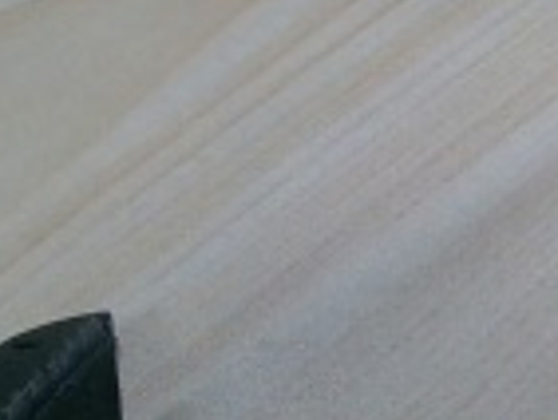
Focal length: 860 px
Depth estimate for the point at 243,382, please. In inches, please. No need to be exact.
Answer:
5 inches.
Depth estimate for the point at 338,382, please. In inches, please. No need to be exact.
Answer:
4 inches.
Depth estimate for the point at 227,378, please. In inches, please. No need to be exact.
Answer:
5 inches.
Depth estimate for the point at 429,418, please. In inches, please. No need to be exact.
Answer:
4 inches.
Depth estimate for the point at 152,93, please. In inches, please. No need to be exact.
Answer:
6 inches.
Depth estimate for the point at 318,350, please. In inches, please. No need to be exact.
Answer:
5 inches.
